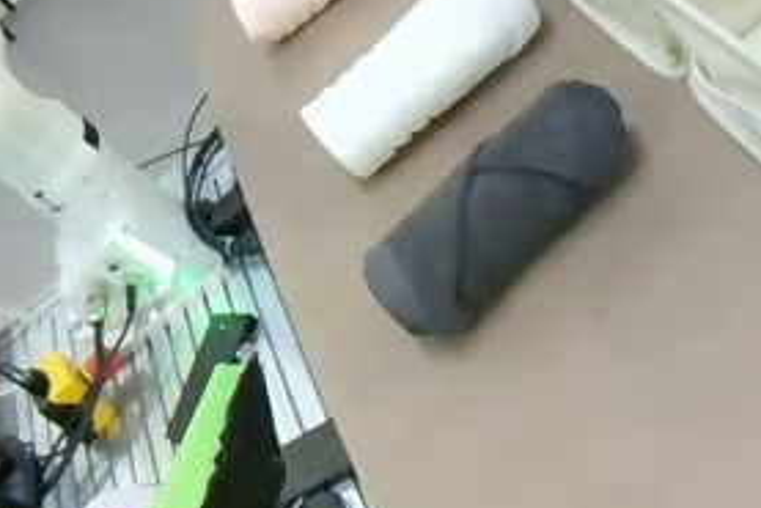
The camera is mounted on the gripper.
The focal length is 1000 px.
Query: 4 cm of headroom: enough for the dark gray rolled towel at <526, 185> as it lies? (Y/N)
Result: N
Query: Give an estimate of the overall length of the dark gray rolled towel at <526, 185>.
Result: about 20.7 cm
